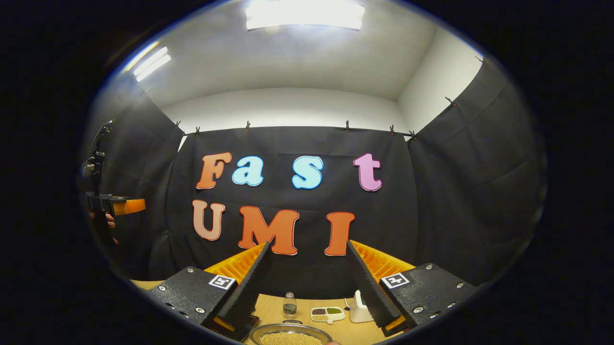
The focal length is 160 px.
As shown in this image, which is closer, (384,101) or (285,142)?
(285,142)

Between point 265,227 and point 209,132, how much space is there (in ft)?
2.557

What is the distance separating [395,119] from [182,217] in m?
2.397

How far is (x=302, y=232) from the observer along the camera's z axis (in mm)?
626

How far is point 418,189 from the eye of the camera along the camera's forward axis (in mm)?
679

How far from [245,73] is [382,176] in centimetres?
197.6

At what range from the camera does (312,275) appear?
0.565m

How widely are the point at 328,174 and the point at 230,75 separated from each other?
192.6 centimetres

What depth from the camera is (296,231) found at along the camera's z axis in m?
0.626

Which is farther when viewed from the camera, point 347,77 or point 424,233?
point 347,77

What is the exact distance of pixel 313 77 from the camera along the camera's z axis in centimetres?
156.0

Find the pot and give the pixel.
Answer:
[290,336]

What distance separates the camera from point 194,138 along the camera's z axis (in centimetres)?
80.2

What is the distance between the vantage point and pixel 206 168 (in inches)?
28.84

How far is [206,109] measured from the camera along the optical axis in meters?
1.479

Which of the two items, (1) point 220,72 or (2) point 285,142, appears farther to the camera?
(1) point 220,72

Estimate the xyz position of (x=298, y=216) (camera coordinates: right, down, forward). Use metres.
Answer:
(-0.041, 0.201, 0.645)

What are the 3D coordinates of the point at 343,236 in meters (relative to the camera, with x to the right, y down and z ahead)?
(0.155, 0.301, 0.612)
